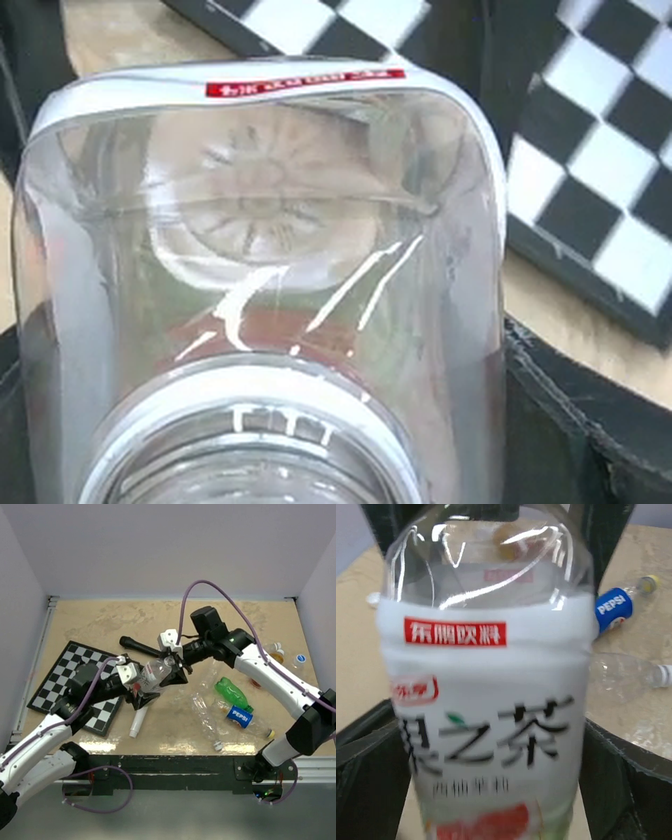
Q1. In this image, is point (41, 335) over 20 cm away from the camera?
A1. no

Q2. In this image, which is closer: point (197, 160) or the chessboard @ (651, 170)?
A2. That would be point (197, 160).

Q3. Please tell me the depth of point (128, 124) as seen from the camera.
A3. 10.6 cm.

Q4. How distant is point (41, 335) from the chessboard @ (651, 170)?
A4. 38.3 cm

